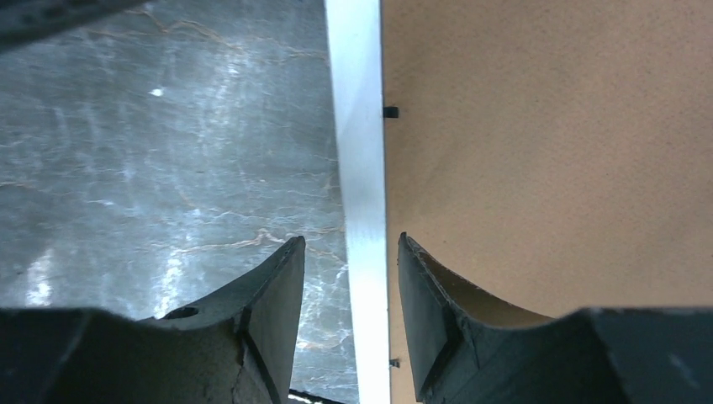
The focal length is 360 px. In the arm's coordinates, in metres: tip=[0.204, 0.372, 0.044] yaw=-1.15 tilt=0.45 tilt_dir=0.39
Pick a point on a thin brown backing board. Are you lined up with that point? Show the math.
Thin brown backing board: pixel (551, 134)
Where the gripper would land: (350, 214)
Gap right in the image ≈ 0.082 m
Gap up in the image ≈ 0.042 m
Image right, in the arm's axes = (cos(yaw), sin(yaw)) = (cos(-1.15), sin(-1.15)) = (0.408, -0.913)
Image up, in the arm's axes = (-sin(yaw), cos(yaw)) = (0.913, 0.408)
Move = gap right · image right + gap up · image up = 0.082 · (0.408, -0.913) + 0.042 · (0.913, 0.408) = (0.072, -0.058) m
New position = tip + move = (0.204, 0.372) + (0.072, -0.058) = (0.276, 0.314) m
Length of the move = √(0.072² + (-0.058)²) = 0.092 m
Lined up (within 0.02 m)? 0.092 ≥ 0.02, so no
